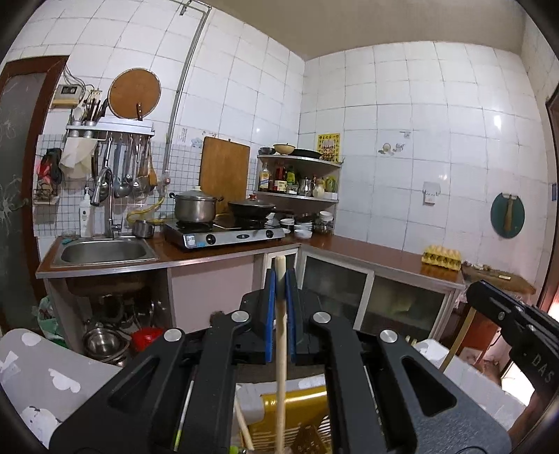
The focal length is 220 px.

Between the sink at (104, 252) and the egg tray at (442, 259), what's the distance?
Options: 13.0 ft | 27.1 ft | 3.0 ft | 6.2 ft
6.2 ft
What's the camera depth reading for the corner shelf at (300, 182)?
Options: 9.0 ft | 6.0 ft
6.0 ft
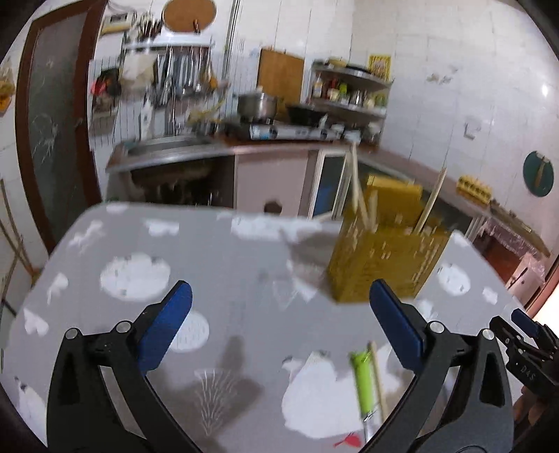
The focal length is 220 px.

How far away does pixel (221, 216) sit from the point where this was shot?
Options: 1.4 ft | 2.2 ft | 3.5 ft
1.4 ft
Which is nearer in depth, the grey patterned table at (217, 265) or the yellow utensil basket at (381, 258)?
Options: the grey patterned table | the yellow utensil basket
the yellow utensil basket
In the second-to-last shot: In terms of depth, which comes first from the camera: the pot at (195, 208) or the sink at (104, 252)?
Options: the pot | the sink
the sink
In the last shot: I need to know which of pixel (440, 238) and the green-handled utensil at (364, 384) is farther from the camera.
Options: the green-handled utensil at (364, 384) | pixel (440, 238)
pixel (440, 238)
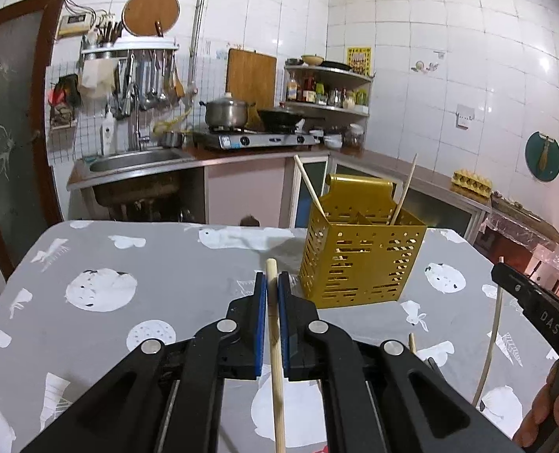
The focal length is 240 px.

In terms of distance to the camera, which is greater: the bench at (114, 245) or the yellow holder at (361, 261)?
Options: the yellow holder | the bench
the bench
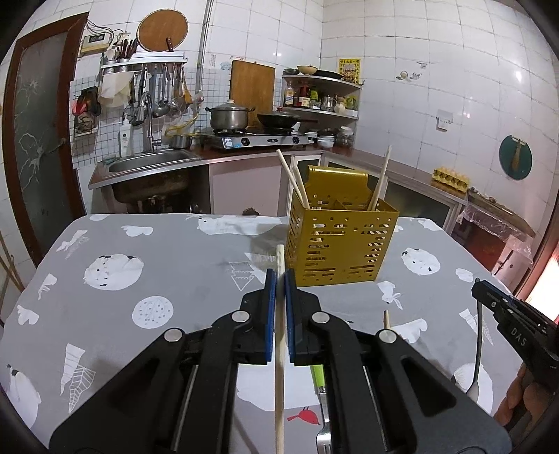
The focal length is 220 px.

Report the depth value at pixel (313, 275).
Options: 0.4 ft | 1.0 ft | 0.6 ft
1.0 ft
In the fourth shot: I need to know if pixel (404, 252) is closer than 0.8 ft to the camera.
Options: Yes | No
No
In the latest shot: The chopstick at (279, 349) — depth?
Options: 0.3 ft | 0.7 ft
0.3 ft
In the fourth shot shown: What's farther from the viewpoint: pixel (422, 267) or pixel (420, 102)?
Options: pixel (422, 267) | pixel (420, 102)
pixel (420, 102)
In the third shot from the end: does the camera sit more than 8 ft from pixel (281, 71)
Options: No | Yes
No
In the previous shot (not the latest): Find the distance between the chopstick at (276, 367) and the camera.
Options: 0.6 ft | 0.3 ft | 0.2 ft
0.3 ft
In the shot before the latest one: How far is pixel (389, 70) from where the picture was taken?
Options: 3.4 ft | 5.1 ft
5.1 ft
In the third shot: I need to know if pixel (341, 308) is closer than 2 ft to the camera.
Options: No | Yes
Yes
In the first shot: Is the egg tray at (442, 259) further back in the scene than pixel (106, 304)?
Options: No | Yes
Yes
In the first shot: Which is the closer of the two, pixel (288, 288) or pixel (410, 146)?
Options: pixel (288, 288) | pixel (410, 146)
pixel (288, 288)
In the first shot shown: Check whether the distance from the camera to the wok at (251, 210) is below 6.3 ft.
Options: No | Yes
Yes
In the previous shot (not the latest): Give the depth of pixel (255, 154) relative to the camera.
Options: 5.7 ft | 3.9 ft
3.9 ft
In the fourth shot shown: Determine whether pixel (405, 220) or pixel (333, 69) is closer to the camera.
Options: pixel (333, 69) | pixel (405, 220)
pixel (405, 220)
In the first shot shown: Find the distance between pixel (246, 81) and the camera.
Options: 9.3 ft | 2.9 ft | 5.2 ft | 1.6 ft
5.2 ft
